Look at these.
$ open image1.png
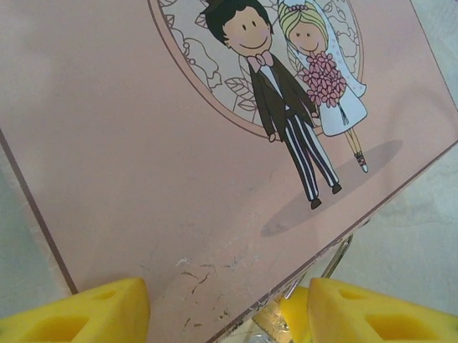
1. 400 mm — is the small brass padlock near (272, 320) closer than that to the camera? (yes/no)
Yes.
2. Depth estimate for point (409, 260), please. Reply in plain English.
The distance between the camera and point (409, 260) comes out to 297 mm.
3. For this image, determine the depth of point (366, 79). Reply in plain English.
Point (366, 79) has a depth from the camera of 160 mm.
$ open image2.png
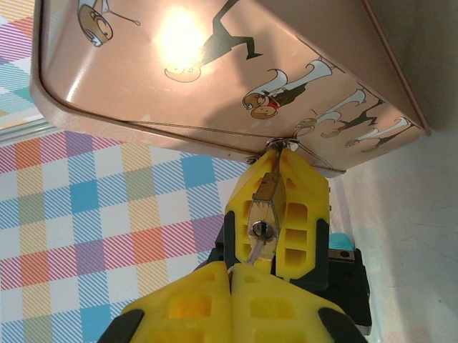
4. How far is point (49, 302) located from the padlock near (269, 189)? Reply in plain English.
The direct distance between point (49, 302) and the padlock near (269, 189) works out to 913 mm.
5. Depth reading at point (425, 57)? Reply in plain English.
The photo places point (425, 57) at a depth of 200 mm.
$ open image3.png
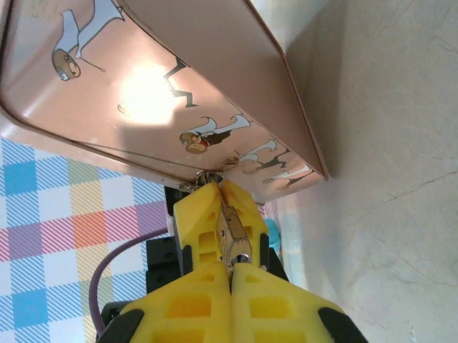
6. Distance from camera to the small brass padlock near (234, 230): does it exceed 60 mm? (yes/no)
Yes.
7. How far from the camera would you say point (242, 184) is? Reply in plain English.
The distance between the lens and point (242, 184) is 210 mm.
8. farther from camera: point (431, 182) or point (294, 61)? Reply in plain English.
Depth comparison of point (431, 182) and point (294, 61): the farther is point (294, 61).
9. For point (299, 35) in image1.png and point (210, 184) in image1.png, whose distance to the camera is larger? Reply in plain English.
Of point (299, 35) in image1.png and point (210, 184) in image1.png, the more distant from the viewpoint is point (299, 35) in image1.png.
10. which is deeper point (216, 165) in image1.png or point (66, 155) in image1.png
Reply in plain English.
Measured from the camera, the farther of point (216, 165) in image1.png and point (66, 155) in image1.png is point (216, 165) in image1.png.
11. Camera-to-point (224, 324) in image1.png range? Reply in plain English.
Point (224, 324) in image1.png appears at a camera distance of 105 mm.
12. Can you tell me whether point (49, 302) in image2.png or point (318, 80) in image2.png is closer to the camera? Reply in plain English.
In the comparison between point (49, 302) in image2.png and point (318, 80) in image2.png, the closer to the camera is point (318, 80) in image2.png.
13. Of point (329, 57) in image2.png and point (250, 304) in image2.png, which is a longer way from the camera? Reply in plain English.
When point (329, 57) in image2.png and point (250, 304) in image2.png are compared by camera distance, the farther is point (329, 57) in image2.png.
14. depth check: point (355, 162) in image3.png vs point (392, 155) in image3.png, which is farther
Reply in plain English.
Of point (355, 162) in image3.png and point (392, 155) in image3.png, the camera is farther from point (355, 162) in image3.png.
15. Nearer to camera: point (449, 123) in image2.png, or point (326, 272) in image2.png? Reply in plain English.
In the depth comparison of point (449, 123) in image2.png and point (326, 272) in image2.png, the closer one is point (326, 272) in image2.png.
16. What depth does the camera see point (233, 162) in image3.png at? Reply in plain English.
Point (233, 162) in image3.png is at a depth of 181 mm.
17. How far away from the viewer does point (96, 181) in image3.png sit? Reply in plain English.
Looking through the camera, point (96, 181) in image3.png is about 781 mm away.
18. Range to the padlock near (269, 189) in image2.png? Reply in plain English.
Seen from the camera, the padlock near (269, 189) in image2.png lies at a depth of 121 mm.
